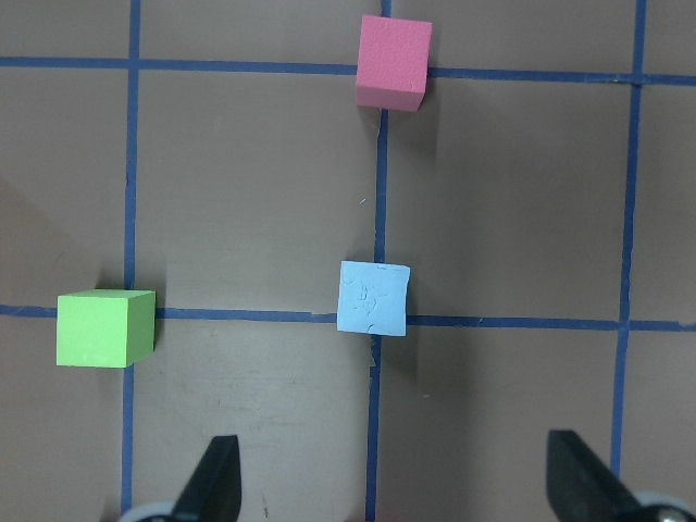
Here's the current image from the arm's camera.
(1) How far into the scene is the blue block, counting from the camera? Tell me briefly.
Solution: 428 mm.
